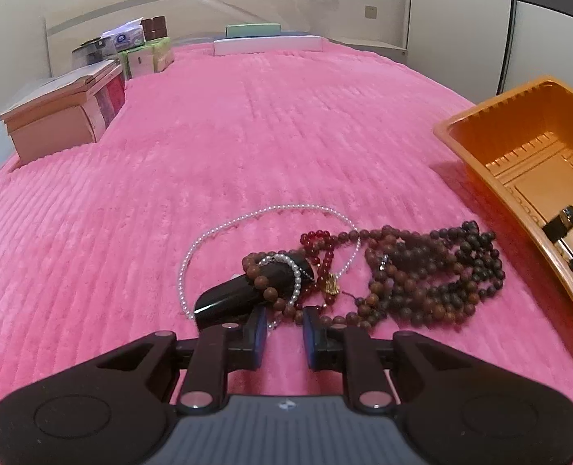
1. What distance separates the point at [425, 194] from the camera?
0.250 meters.
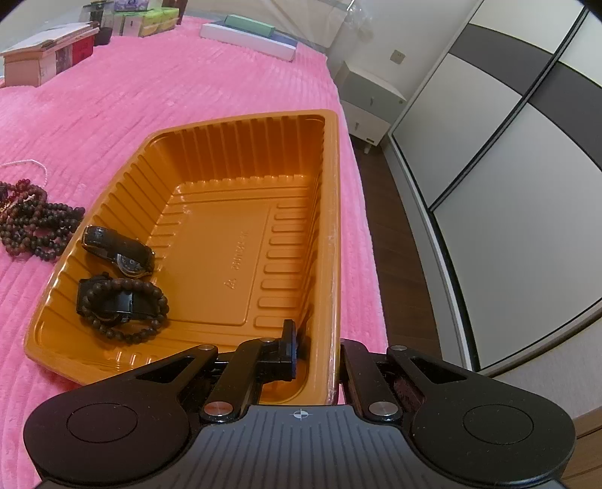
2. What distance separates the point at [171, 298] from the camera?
0.195 meters.
